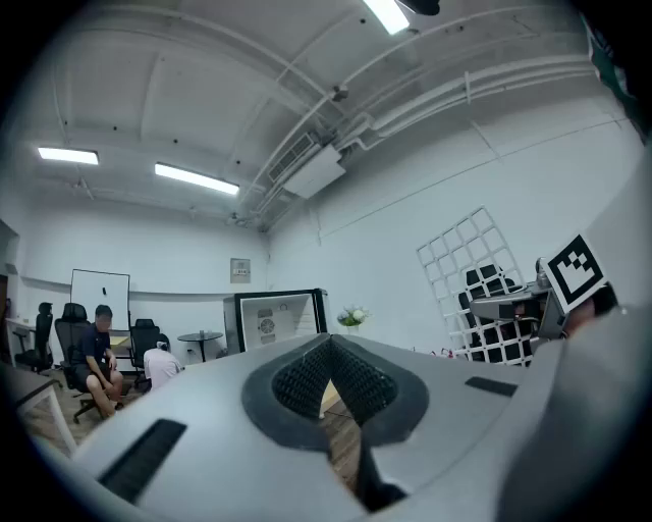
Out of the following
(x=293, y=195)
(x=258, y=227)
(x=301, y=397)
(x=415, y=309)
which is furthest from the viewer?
(x=258, y=227)

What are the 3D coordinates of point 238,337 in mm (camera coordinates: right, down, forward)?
(-348, 309, 517)

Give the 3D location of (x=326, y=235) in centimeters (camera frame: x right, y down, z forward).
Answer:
(-1.8, -40.3, 251.5)

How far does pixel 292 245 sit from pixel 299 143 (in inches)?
73.40

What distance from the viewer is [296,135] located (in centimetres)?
186.8

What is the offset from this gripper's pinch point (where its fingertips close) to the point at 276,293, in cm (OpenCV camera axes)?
(-24.8, 10.6, 58.4)

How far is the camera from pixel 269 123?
163.6 centimetres

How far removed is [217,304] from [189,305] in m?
0.53

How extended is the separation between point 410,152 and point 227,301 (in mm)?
2583

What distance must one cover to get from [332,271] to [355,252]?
1.550ft

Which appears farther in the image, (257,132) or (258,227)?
(258,227)

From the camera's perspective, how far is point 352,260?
214.8cm

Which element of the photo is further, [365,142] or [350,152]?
[350,152]

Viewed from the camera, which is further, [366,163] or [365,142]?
[366,163]

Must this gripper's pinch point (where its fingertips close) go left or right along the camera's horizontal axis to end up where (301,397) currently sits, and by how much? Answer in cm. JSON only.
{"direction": "left", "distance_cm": 2.3}

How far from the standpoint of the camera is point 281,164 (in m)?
1.90

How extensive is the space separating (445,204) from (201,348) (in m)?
3.95

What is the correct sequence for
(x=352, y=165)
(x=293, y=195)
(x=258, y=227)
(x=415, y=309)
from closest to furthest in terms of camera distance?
1. (x=415, y=309)
2. (x=352, y=165)
3. (x=293, y=195)
4. (x=258, y=227)

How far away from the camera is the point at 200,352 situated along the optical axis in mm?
2044

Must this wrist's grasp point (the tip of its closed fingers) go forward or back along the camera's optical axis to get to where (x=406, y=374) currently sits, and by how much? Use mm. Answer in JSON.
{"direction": "back", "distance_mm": 54}

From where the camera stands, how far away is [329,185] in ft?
8.49

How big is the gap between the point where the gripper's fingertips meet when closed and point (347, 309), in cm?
84.0

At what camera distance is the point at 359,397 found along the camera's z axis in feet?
0.23

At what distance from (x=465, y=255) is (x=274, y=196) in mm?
3036

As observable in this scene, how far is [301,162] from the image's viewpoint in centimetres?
186.9

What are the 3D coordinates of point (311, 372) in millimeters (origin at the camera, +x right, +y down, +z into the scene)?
(-10, 67, 79)

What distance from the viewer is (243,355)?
0.07 m
